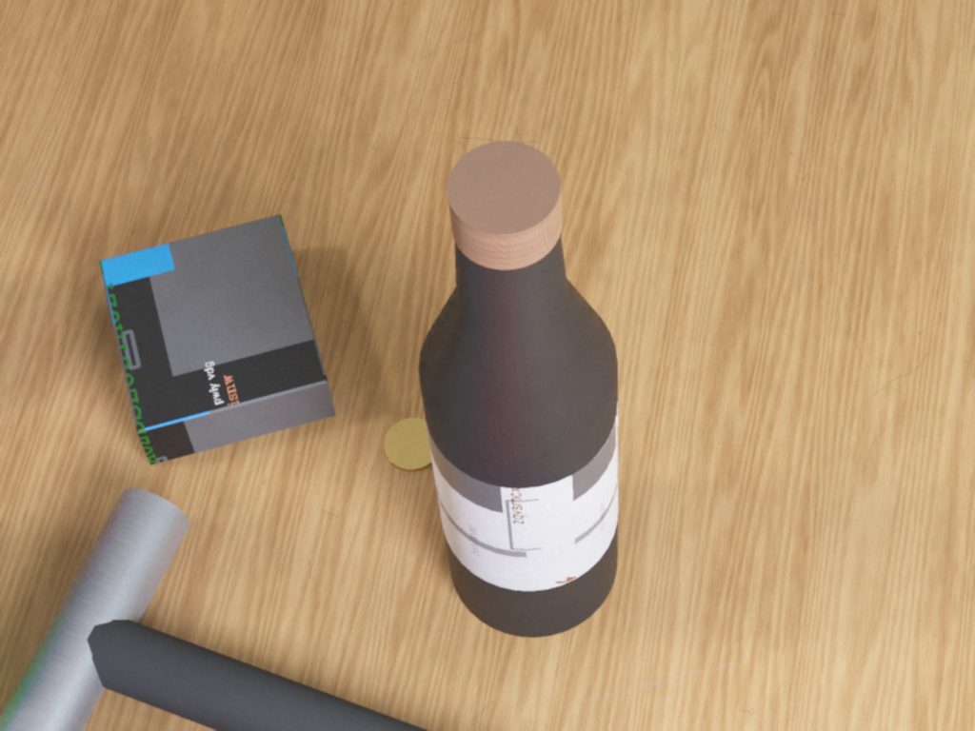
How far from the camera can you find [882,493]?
2.514ft

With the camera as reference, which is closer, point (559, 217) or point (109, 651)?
point (559, 217)

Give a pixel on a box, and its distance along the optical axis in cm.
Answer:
[215,340], 78.3 cm

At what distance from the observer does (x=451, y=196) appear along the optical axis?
1.838 feet

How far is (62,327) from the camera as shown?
2.691 feet

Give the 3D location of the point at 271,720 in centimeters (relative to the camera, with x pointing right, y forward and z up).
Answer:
(-7.2, 70.9, -11.8)

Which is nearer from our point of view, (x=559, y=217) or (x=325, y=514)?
(x=559, y=217)

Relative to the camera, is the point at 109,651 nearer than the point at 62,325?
Yes

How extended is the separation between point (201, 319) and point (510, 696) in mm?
181

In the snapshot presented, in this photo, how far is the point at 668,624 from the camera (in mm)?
745

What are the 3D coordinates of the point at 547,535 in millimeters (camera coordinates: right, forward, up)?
(19, 676, -54)

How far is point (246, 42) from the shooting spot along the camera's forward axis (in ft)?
2.908

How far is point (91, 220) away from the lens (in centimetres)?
84.5

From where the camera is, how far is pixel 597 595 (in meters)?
0.738

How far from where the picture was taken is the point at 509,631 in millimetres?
744

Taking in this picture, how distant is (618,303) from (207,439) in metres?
0.164

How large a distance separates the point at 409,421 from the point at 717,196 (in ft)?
0.506

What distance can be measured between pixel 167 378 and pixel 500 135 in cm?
17.5
